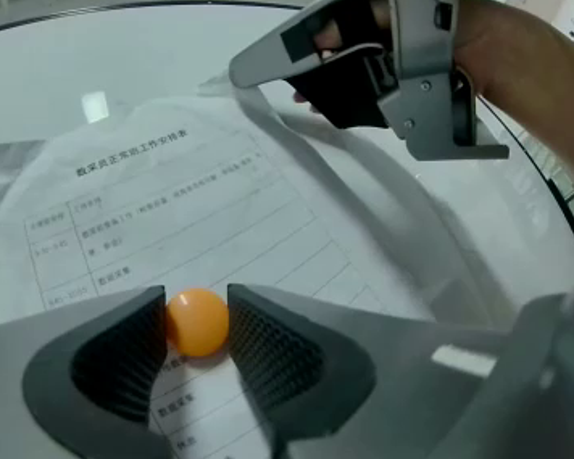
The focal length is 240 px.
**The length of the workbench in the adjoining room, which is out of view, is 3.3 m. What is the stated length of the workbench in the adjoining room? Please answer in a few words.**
3.3 m

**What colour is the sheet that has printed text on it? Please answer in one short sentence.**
The printed sheet is white.

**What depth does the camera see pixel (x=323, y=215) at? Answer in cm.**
16.1

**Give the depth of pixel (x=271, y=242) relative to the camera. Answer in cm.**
14.0

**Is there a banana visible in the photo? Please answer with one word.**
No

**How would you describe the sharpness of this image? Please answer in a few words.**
Somewhat soft and blurry.

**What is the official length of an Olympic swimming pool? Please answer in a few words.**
50 metres

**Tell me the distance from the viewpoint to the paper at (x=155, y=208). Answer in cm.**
12.0

